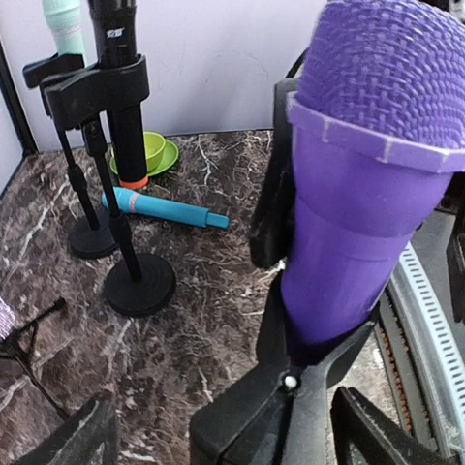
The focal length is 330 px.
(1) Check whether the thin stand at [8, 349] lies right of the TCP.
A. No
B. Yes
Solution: A
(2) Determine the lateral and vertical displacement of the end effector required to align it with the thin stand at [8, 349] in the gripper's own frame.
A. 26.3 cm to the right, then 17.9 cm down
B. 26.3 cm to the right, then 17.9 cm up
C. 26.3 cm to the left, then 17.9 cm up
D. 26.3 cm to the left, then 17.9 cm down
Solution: D
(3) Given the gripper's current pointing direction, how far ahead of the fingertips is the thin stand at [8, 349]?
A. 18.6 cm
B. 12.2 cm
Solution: A
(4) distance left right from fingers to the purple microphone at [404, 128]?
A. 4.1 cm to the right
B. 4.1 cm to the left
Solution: A
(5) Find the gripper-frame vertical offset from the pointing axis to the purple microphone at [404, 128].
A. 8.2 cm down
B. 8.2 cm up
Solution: B
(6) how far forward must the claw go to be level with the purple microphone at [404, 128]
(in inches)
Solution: 0.4 in
